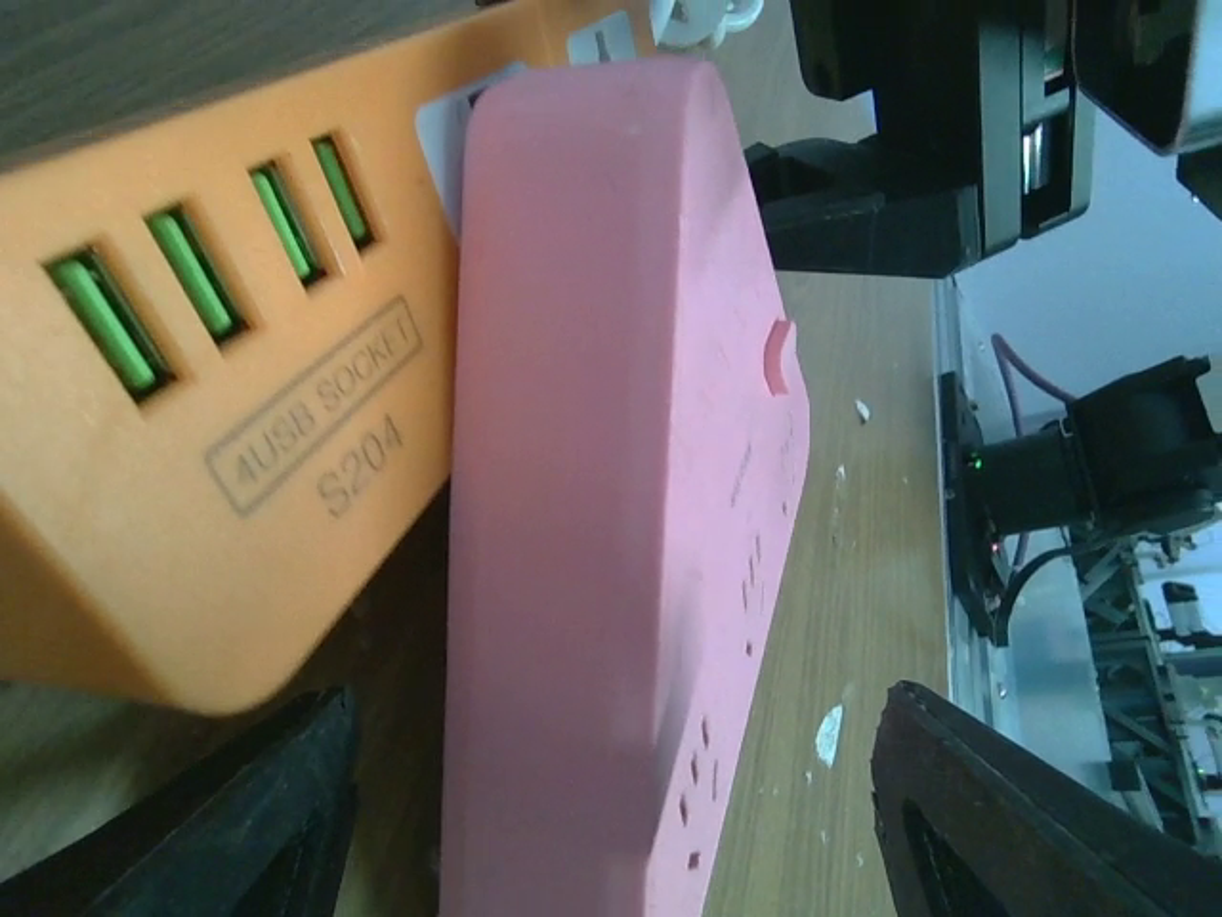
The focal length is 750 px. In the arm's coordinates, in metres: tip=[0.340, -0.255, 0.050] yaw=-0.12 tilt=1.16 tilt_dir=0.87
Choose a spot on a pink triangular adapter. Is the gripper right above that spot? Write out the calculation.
Pink triangular adapter: at (611, 497)
Spot straight below the gripper: (613, 735)
Offset right in the image ≈ -0.015 m
Offset up in the image ≈ 0.024 m
Image right, in the arm's axes = (cos(yaw), sin(yaw)) = (cos(-0.12), sin(-0.12)) = (0.993, -0.120)
Image up, in the arm's axes = (-sin(yaw), cos(yaw)) = (0.120, 0.993)
Move = offset right * image right + offset up * image up = -0.015 * (0.993, -0.120) + 0.024 * (0.120, 0.993) = (-0.012, 0.026) m
New position = tip + move = (0.340, -0.255) + (-0.012, 0.026) = (0.328, -0.229) m
Length of the move = sqrt((-0.012)^2 + 0.026^2) = 0.029 m
Lined up (within 0.02 m)? 0.029 >= 0.02, so no
